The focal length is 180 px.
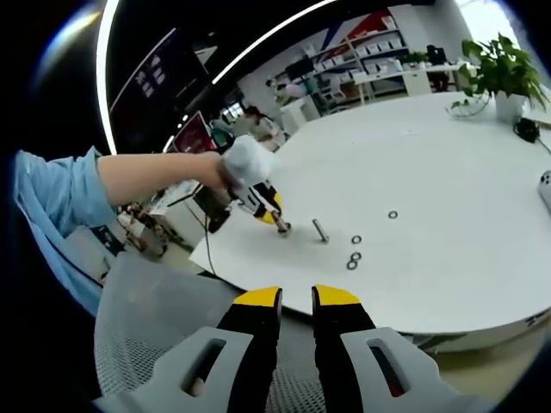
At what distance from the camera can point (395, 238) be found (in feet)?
0.897

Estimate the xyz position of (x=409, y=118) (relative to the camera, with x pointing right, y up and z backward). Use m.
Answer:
(0.511, 0.372, -0.575)

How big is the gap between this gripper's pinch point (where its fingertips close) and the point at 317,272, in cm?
19.8

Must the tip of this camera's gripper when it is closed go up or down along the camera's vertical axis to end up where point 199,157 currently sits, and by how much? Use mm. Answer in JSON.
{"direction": "up", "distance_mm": 142}

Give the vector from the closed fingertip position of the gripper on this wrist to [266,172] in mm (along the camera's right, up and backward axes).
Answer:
(-44, 108, -147)

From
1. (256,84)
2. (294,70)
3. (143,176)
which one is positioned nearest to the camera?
(143,176)

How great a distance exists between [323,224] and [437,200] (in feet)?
0.844

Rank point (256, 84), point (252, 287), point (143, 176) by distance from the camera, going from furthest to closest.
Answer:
point (256, 84) > point (252, 287) > point (143, 176)

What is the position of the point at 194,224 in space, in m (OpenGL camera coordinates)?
(-1.257, -0.247, -2.206)

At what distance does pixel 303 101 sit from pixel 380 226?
421.5 cm

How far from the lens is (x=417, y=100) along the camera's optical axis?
0.692 metres

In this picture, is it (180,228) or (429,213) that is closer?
(429,213)

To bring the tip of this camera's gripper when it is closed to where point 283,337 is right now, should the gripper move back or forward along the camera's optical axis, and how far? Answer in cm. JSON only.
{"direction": "forward", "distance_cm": 11.0}

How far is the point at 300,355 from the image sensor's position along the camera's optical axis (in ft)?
0.655

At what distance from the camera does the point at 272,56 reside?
4.034m

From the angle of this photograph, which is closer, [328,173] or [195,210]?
[328,173]

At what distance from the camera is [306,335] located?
0.738 ft

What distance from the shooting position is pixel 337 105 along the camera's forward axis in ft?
12.907

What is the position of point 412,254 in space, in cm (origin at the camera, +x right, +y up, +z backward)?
(19.9, -7.6, -23.4)

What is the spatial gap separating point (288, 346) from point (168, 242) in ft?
13.795

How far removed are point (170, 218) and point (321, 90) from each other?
4.223 m

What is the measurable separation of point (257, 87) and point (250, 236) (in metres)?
5.422

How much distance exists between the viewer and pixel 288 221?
0.469m

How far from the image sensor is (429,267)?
0.201 m

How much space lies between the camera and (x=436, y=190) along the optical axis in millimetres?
286

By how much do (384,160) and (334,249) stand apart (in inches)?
12.14

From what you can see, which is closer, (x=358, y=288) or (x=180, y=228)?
(x=358, y=288)
